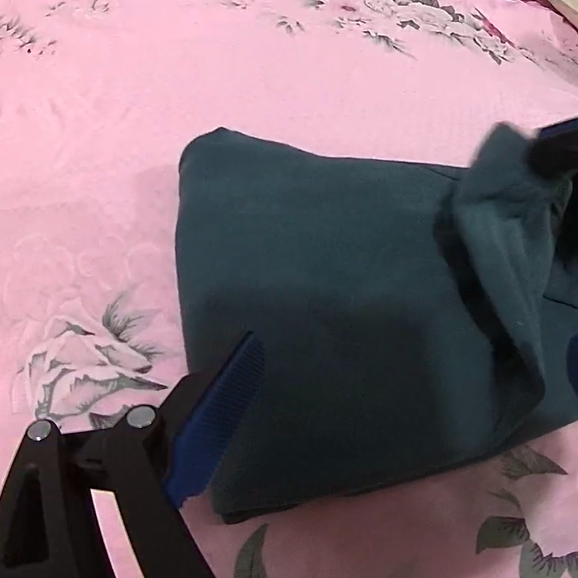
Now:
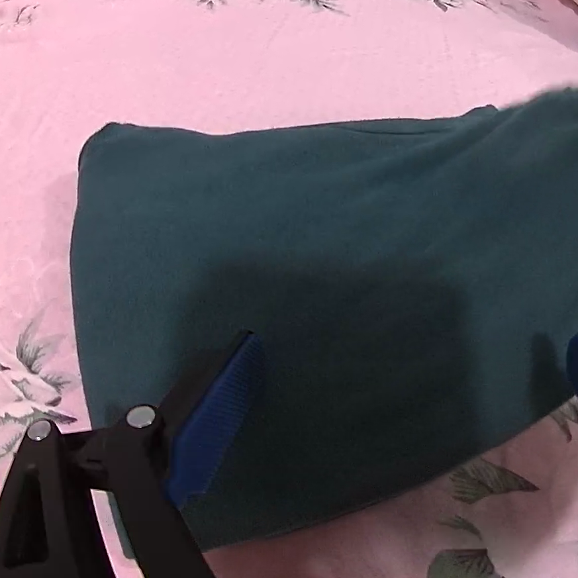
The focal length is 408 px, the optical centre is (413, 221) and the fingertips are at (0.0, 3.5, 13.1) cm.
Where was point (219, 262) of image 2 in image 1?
[334, 266]
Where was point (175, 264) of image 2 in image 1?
[294, 263]
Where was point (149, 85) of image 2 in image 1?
[238, 97]
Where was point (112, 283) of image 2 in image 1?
[226, 272]
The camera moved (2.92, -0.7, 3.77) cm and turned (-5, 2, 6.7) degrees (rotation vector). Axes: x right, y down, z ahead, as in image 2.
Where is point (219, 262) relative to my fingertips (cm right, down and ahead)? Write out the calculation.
Match in image 1: (334, 266)
Lens distortion: too large to triangulate
Depth by eye ≈ 13.3 cm
Right of the camera ≈ -6.9 cm
Down from the camera ≈ 1.4 cm
Offset = (right, down, depth) − fingertips = (-6.9, 1.4, 13.3) − (0.0, 3.5, 13.1) = (-6.9, -2.1, 0.2) cm
Between the fingers? no
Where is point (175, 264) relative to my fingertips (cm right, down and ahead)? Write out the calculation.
Match in image 1: (294, 263)
Lens distortion: too large to triangulate
Depth by eye ≈ 12.8 cm
Right of the camera ≈ -8.6 cm
Down from the camera ≈ 1.5 cm
Offset = (right, down, depth) − fingertips = (-8.6, 1.5, 12.8) − (0.0, 3.5, 13.1) = (-8.6, -2.0, -0.3) cm
Between the fingers? no
